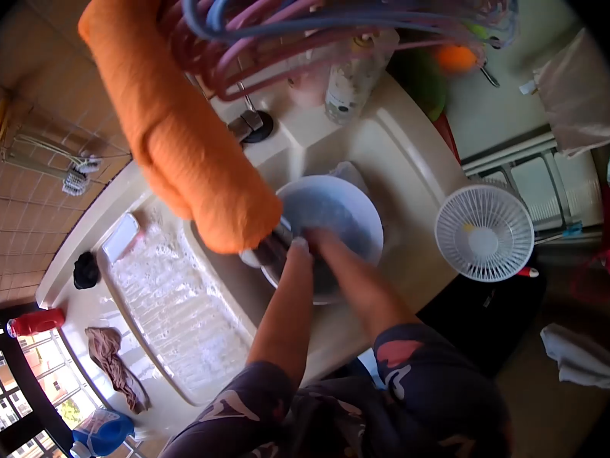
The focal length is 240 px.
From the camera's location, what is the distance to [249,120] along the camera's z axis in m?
0.400

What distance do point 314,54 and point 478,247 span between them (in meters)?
0.466

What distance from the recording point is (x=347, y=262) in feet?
1.474

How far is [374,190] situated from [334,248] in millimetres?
248

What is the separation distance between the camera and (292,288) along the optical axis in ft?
1.294

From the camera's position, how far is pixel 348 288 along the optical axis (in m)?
0.400

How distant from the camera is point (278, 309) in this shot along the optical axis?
340 millimetres

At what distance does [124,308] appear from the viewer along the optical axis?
0.436m

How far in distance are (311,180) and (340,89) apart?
242 mm

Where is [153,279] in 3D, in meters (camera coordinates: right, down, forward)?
(-0.345, 0.114, 0.448)

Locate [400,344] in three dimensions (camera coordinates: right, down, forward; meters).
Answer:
(0.119, 0.139, 0.245)

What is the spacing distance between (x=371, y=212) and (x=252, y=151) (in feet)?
0.917

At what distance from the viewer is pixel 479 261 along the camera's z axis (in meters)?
0.377

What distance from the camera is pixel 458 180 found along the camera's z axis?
0.457m

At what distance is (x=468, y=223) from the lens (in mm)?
357

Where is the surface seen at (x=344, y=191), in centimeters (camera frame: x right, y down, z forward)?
(9.2, -8.6, 53.4)
